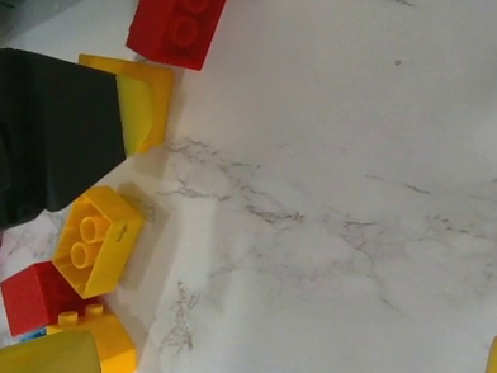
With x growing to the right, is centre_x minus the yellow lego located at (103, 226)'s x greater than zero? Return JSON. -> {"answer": "yes"}
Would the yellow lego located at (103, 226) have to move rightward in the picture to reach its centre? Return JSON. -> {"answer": "yes"}
